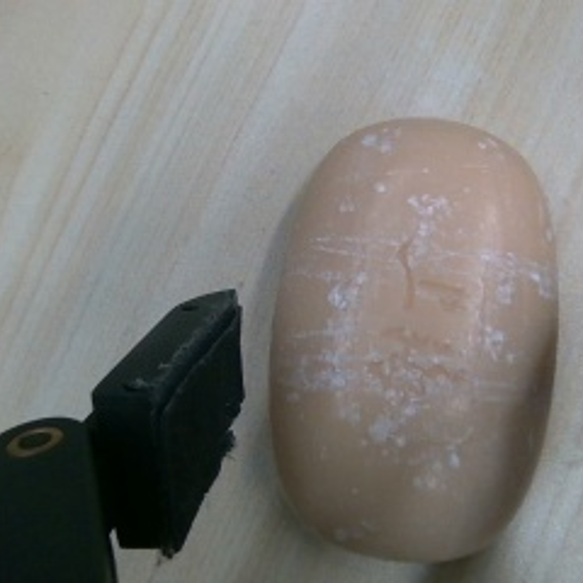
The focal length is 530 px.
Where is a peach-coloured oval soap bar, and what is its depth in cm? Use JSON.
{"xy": [416, 331], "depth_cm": 9.8}
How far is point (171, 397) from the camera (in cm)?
6.8
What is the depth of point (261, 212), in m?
0.130
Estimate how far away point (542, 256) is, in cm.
10.7
